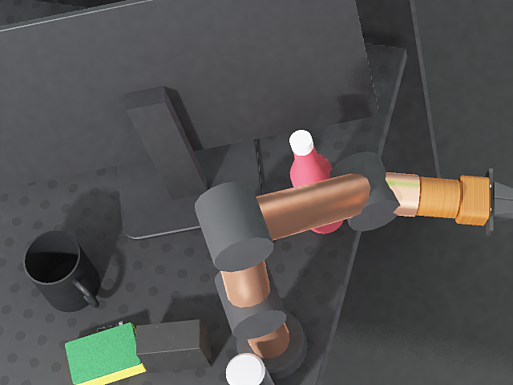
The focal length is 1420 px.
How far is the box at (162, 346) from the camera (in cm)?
209.2
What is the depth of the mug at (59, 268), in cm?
213.8
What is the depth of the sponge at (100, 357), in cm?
206.7
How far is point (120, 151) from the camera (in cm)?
206.6
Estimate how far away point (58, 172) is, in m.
2.098
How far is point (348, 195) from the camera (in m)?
1.844
